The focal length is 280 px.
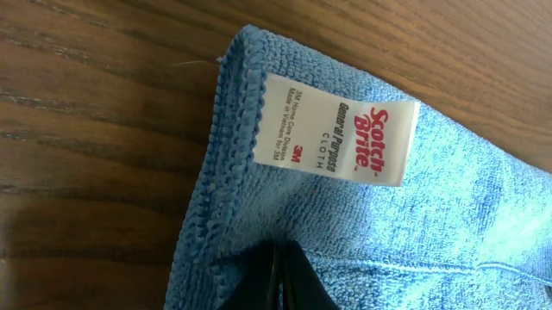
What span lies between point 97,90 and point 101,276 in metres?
0.050

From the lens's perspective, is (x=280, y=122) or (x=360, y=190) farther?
(x=360, y=190)

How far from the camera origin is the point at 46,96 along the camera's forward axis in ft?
0.222

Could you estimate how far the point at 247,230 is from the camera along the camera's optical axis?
82 millimetres

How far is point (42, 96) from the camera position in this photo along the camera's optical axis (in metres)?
0.067

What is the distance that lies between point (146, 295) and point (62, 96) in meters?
0.059

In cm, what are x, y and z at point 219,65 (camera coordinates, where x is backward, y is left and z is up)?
(-8.8, 1.8, 2.9)

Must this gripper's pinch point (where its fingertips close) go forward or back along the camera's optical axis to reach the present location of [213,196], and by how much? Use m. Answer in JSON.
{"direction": "back", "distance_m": 0.018}

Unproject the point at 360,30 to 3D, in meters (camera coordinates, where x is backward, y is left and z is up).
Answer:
(-0.119, -0.036, 0.054)

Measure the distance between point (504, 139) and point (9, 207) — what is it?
0.836ft

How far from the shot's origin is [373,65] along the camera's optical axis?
12.3cm

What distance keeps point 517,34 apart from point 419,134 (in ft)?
0.516

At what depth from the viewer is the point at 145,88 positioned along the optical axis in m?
0.078

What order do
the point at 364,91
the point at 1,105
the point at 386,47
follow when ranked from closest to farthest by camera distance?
1. the point at 1,105
2. the point at 364,91
3. the point at 386,47

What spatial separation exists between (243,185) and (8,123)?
0.187 feet

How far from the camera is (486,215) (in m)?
0.142

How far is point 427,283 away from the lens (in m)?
0.130

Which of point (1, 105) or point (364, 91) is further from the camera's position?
point (364, 91)

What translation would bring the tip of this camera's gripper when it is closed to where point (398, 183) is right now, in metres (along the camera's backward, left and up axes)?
(-0.001, -0.042, 0.024)

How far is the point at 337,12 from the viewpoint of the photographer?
0.112m

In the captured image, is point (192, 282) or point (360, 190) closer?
point (192, 282)

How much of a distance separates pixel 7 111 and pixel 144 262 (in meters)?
0.050

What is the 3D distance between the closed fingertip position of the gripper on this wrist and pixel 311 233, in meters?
0.014

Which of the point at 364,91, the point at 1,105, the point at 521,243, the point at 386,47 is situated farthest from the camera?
the point at 521,243

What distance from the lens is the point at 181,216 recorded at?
0.085 m

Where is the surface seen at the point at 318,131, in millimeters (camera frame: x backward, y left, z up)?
(-84, -12, 7)

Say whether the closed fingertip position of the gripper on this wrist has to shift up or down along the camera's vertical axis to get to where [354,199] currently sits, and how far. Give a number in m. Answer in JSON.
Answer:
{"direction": "up", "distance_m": 0.018}
